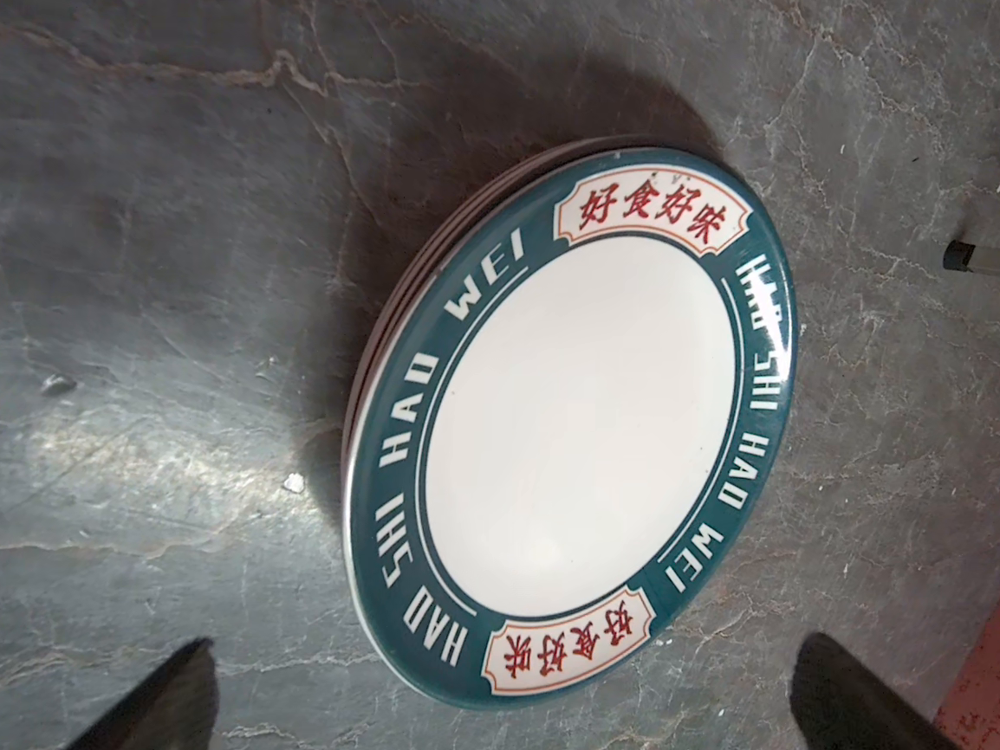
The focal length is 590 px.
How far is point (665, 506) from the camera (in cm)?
24.7
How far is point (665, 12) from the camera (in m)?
0.20
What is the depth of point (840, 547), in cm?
38.8
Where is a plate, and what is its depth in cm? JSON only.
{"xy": [567, 429], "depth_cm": 21.8}
